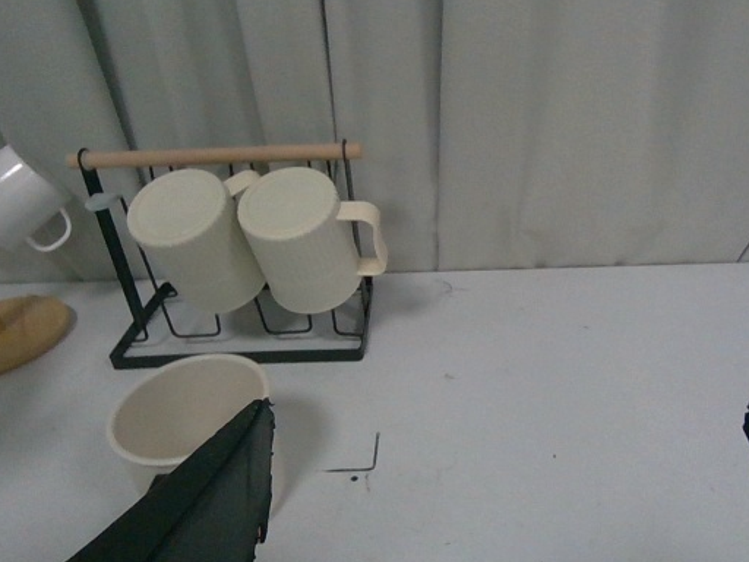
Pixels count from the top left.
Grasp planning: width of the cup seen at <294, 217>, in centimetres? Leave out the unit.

9.6

